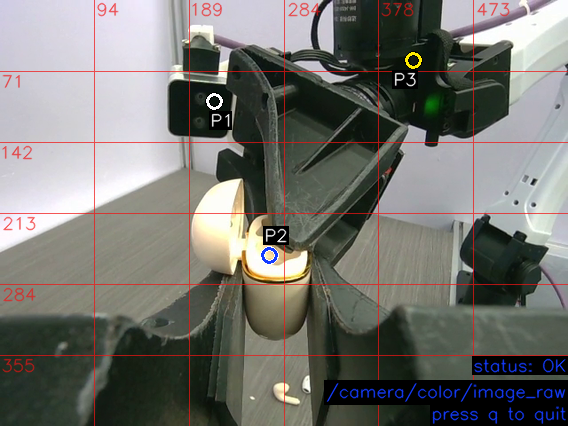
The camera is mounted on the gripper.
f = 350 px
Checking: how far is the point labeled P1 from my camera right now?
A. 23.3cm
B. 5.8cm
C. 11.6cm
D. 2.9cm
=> A
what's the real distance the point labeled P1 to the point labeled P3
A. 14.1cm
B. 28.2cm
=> A
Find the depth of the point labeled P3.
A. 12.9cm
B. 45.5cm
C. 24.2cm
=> C
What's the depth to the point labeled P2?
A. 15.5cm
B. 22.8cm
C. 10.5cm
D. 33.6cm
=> C
